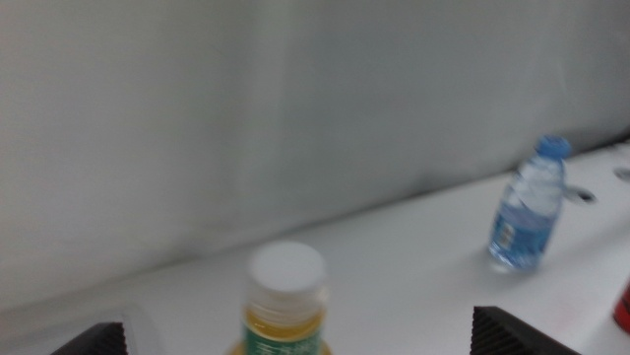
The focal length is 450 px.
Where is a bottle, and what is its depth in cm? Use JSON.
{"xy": [530, 206], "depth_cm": 49.2}
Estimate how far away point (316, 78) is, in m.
0.449
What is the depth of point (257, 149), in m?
0.458
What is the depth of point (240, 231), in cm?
50.9
